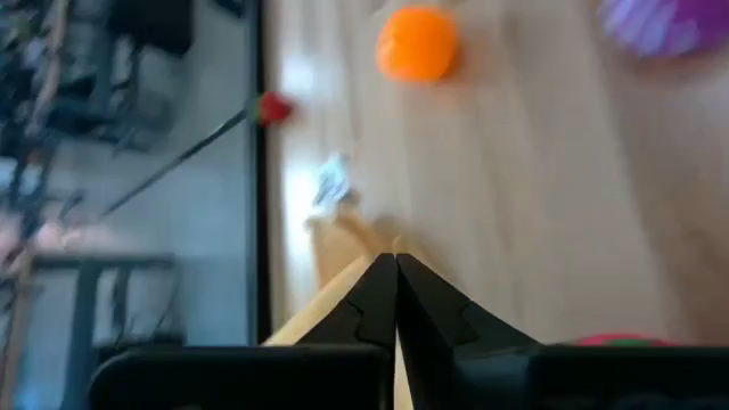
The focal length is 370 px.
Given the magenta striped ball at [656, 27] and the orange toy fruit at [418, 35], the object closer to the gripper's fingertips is the magenta striped ball.
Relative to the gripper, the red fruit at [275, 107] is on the left.
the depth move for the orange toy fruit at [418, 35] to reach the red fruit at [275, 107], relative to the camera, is farther
